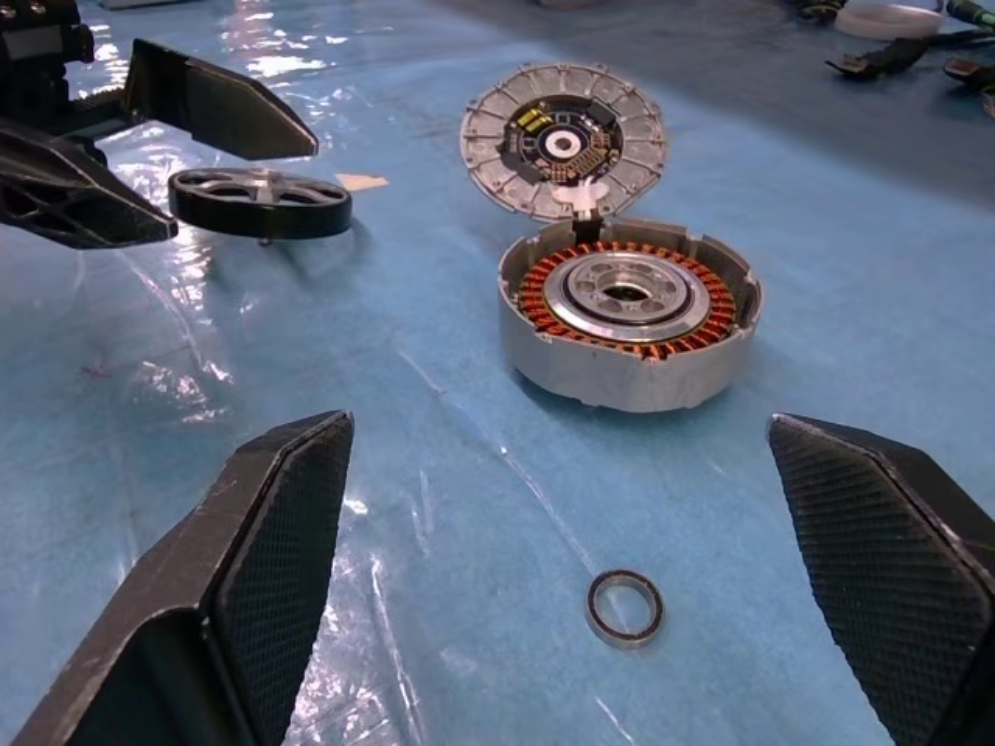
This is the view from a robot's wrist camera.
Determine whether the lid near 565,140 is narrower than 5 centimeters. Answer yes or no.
no
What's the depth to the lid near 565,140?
Roughly 26.0 centimeters from the viewpoint.
